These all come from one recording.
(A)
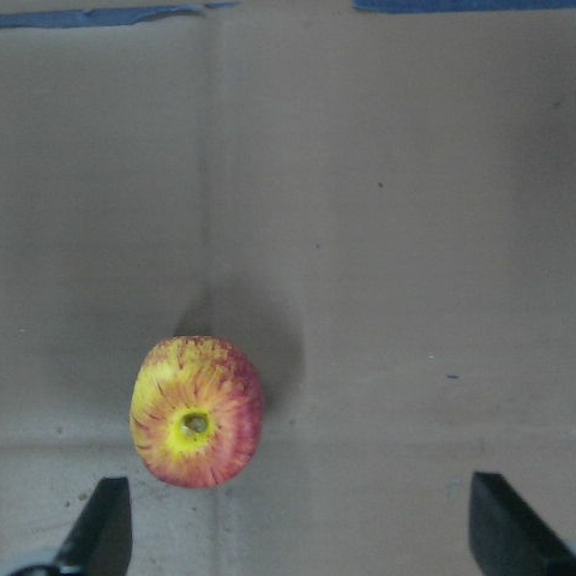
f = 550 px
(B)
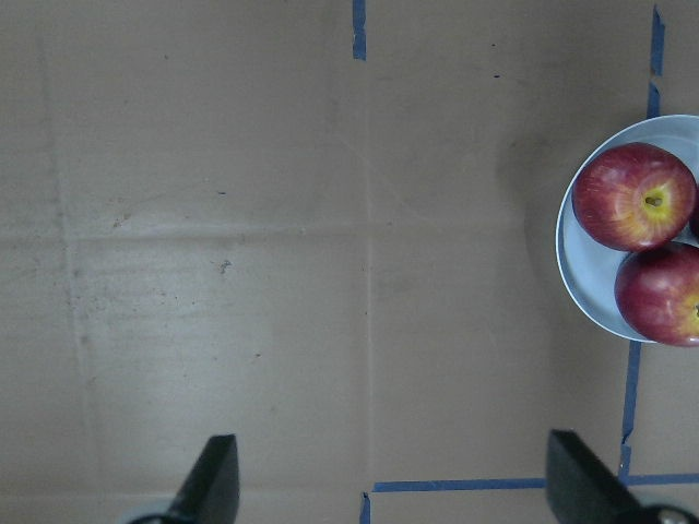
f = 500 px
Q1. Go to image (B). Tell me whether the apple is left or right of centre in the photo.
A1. right

